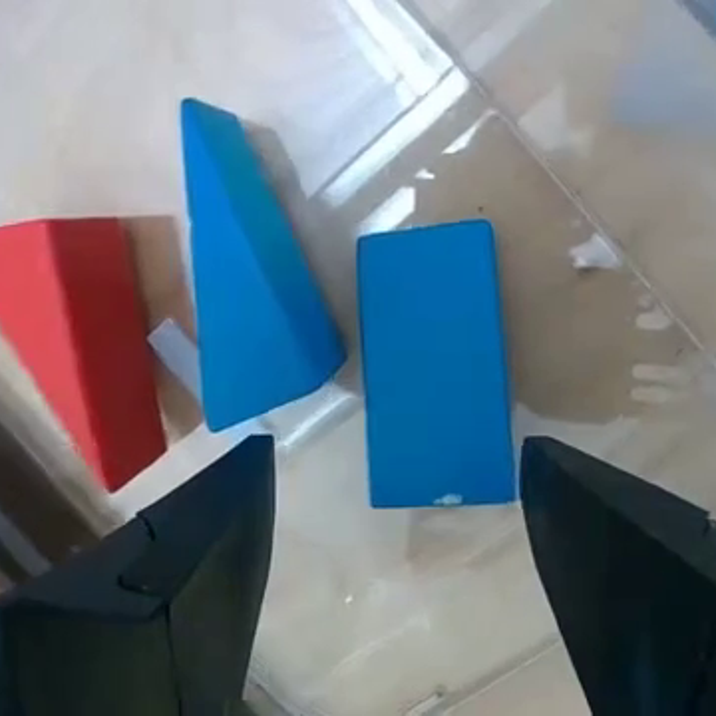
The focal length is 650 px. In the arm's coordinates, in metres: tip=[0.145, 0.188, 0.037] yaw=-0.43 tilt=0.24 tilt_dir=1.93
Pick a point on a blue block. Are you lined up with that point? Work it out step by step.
Blue block: at (436, 368)
Spot straight below the gripper: (406, 438)
Gap right in the image ≈ 0.006 m
Gap up in the image ≈ 0.014 m
Image right, in the arm's axes = (cos(yaw), sin(yaw)) = (cos(-0.43), sin(-0.43)) = (0.909, -0.417)
Image up, in the arm's axes = (-sin(yaw), cos(yaw)) = (0.417, 0.909)
Move = gap right × image right + gap up × image up = 0.006 × (0.909, -0.417) + 0.014 × (0.417, 0.909) = (0.011, 0.010) m
Goal = tip + move = (0.145, 0.188) + (0.011, 0.010) = (0.156, 0.198) m
Distance to move = √(0.011² + 0.010²) = 0.015 m
Lined up (within 0.02 m)? 0.015 < 0.02, so yes
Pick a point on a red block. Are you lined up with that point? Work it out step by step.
Red block: at (50, 275)
Spot straight below the gripper: (406, 438)
Gap right in the image ≈ -0.073 m
Gap up in the image ≈ 0.034 m
Image right, in the arm's axes = (cos(yaw), sin(yaw)) = (cos(-0.43), sin(-0.43)) = (0.909, -0.417)
Image up, in the arm's axes = (-sin(yaw), cos(yaw)) = (0.417, 0.909)
Move = gap right × image right + gap up × image up = -0.073 × (0.909, -0.417) + 0.034 × (0.417, 0.909) = (-0.052, 0.061) m
Goal = tip + move = (0.145, 0.188) + (-0.052, 0.061) = (0.093, 0.249) m
Distance to move = √((-0.052)² + 0.061²) = 0.080 m
Lined up (within 0.02 m)? 0.080 ≥ 0.02, so no
